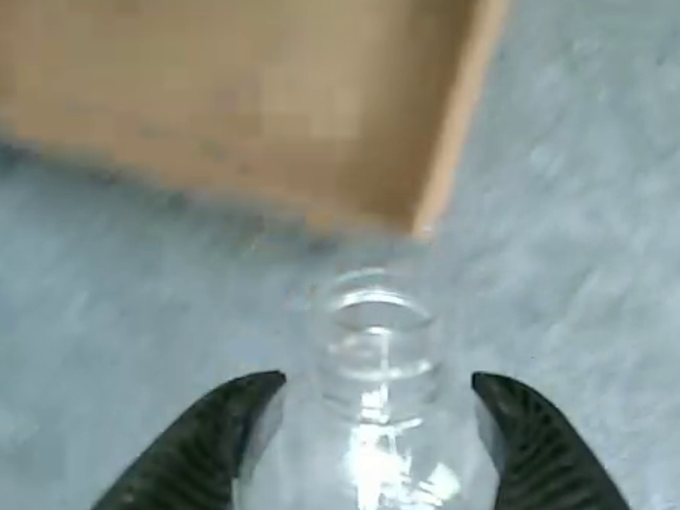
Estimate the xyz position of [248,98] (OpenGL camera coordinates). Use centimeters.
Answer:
(-2.8, 4.9, -22.2)

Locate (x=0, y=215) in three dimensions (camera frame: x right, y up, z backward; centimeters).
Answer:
(-11.0, 1.3, -23.8)

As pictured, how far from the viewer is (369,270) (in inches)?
9.18

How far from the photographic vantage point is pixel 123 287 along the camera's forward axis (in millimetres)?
241

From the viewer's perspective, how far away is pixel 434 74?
21.5 cm

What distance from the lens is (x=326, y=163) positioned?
0.22 meters

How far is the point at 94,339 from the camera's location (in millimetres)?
246

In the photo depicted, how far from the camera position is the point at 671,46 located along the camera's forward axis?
21.0 cm

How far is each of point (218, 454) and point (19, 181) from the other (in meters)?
0.17

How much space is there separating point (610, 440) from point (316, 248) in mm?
125

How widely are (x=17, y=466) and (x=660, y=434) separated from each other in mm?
230

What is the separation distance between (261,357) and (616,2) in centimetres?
16.4

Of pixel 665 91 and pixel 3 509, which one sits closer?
pixel 665 91

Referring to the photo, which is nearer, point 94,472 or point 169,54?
point 169,54

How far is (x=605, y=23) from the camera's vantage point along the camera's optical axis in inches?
8.28

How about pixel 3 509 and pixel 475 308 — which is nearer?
pixel 475 308

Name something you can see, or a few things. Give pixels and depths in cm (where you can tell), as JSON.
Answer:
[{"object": "clear open-necked bottle", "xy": [377, 354]}, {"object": "cardboard box", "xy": [464, 94], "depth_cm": 17.7}]

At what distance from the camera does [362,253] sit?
23.2 centimetres
